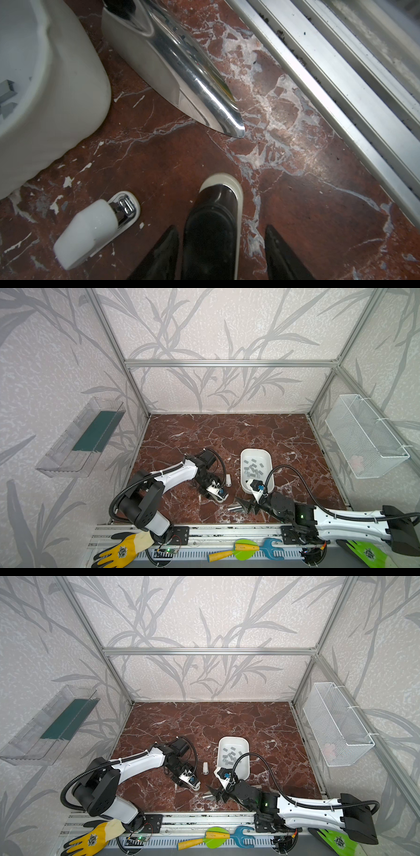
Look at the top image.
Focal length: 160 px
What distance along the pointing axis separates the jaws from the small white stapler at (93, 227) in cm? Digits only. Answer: 1.2
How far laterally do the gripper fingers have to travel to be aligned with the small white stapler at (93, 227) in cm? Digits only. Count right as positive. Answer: -8.5
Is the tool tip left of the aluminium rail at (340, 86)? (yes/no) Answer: yes
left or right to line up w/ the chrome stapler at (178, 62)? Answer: left
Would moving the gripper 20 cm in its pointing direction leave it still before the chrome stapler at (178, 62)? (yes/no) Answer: no
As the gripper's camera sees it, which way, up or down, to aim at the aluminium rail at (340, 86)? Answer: up
